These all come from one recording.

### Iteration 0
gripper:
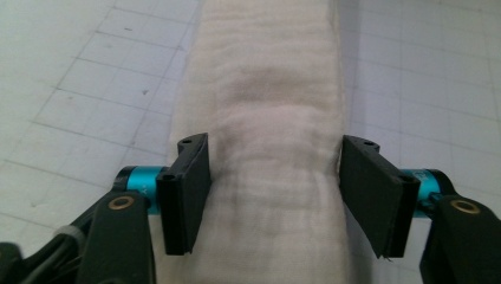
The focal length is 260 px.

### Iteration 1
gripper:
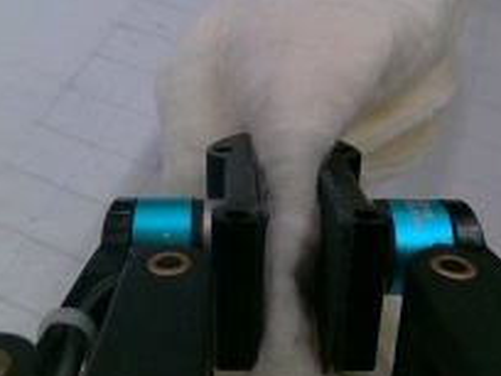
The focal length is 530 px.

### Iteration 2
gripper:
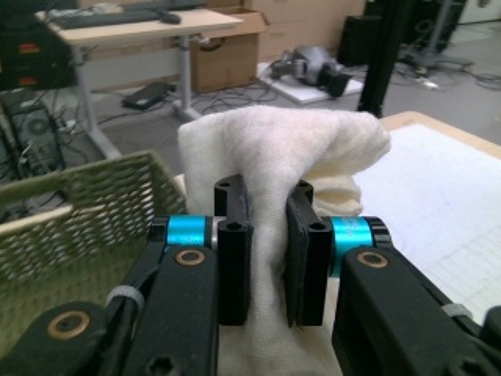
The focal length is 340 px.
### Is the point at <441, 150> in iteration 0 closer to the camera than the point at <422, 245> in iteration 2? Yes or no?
yes

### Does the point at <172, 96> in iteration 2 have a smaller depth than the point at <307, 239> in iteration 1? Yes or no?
no

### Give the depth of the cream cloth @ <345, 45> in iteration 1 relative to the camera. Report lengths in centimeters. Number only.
12.3

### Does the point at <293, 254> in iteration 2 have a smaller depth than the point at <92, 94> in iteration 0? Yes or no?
yes

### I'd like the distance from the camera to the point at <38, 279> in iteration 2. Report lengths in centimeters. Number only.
33.3

